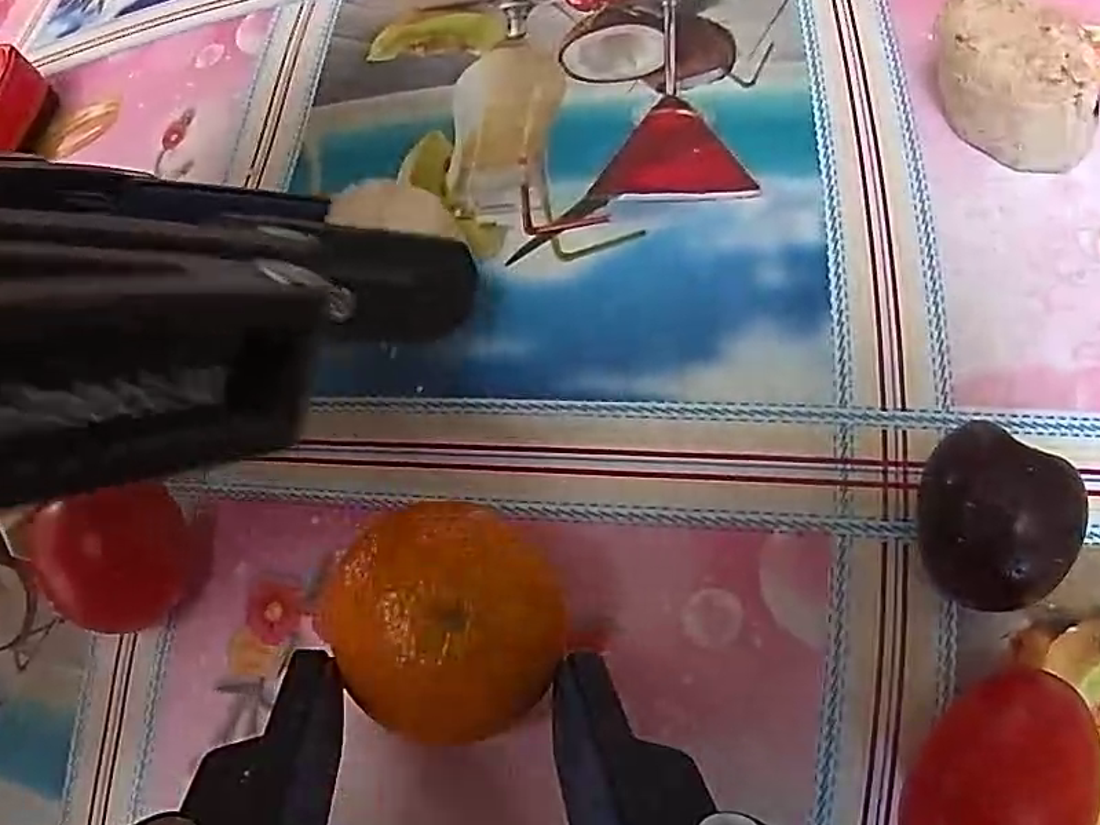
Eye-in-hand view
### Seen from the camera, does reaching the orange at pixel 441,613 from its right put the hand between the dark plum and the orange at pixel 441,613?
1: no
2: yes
2

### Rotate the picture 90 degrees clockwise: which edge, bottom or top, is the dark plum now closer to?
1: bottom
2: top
1

